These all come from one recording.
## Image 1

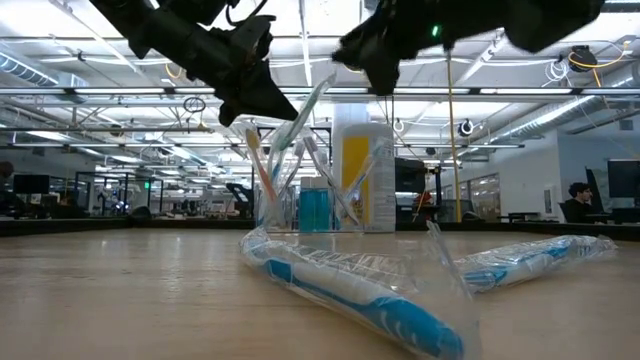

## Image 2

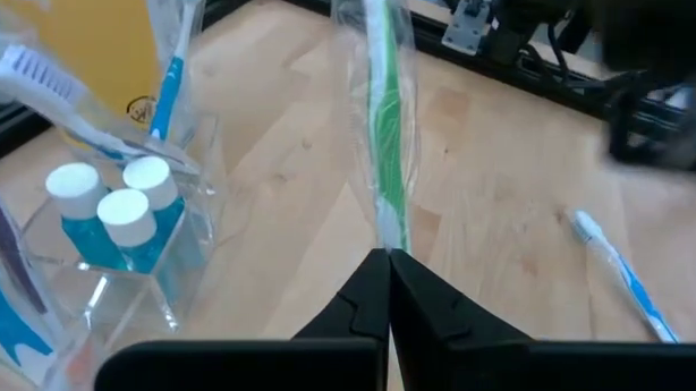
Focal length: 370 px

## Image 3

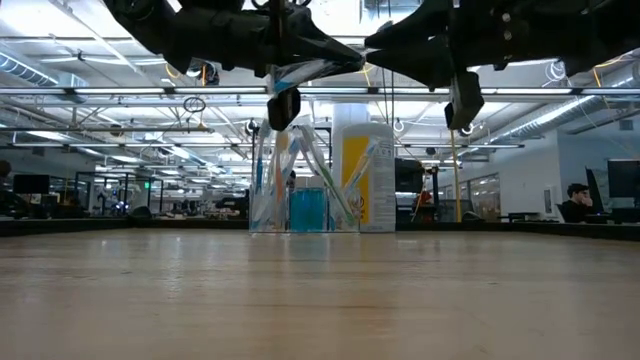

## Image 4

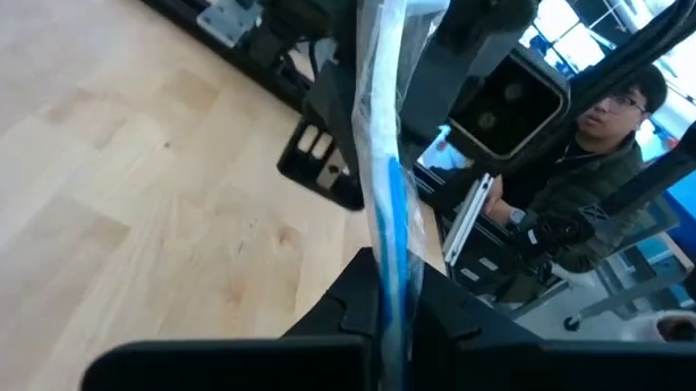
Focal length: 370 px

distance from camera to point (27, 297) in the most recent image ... 195 millimetres.
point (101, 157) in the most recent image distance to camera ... 271 millimetres.
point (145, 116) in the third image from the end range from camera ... 270 millimetres.
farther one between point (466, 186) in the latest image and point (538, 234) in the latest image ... Point (538, 234) in the latest image.
